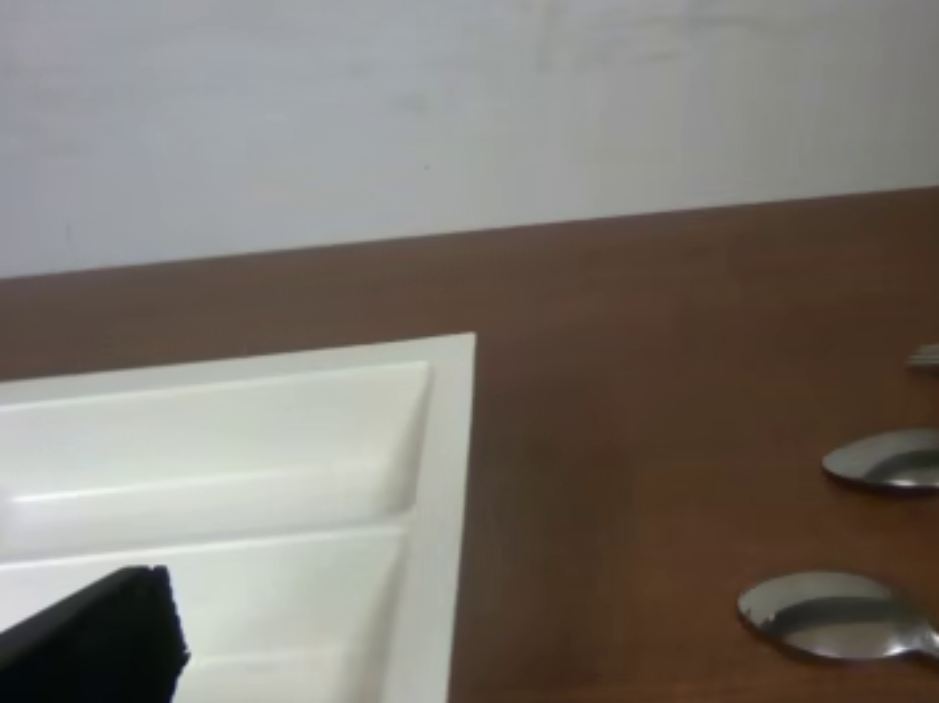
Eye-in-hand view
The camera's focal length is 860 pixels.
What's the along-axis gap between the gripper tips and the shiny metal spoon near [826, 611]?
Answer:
0.163 meters
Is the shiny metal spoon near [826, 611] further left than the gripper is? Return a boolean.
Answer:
false
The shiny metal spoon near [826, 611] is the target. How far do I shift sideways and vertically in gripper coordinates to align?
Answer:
0.088 meters to the right / 0.159 meters down
